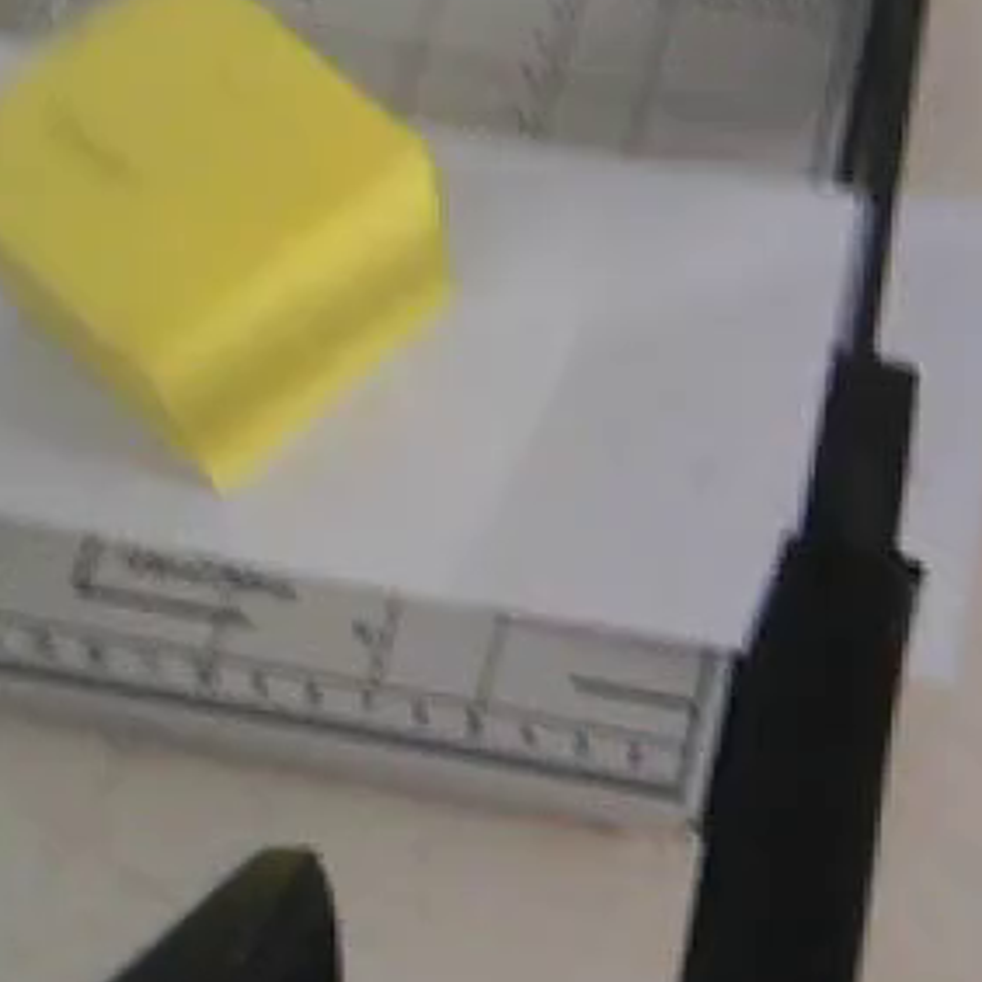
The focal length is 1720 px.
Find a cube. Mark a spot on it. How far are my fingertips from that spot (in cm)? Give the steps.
Where the fingertips would meet: pixel (725, 978), depth ≈ 12.1 cm
Cube: pixel (179, 186), depth ≈ 28.9 cm
Forward = object depth − fingertip depth = 28.9 − 12.1 = 16.8 cm
Right of the fingertips ≈ -9.1 cm
Down from the fingertips ≈ -8.5 cm
Distance = √(forward² + right² + down²) = √(16.8² + (-9.1)² + (-8.5)²) = 20.9 cm
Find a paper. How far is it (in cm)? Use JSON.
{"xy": [590, 447], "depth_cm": 33.8}
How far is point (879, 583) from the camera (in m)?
0.226
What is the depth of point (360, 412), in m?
0.339
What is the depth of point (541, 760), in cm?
31.8
